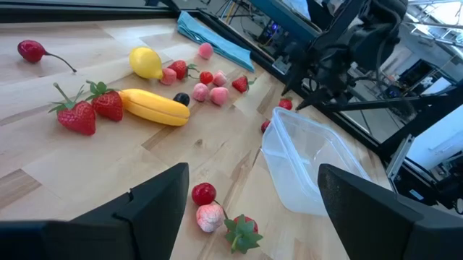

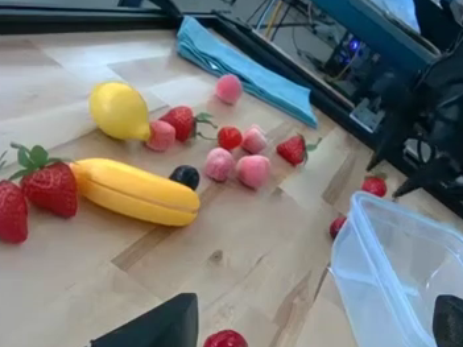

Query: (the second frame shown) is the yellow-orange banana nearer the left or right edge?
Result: left
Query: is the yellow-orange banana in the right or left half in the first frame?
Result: left
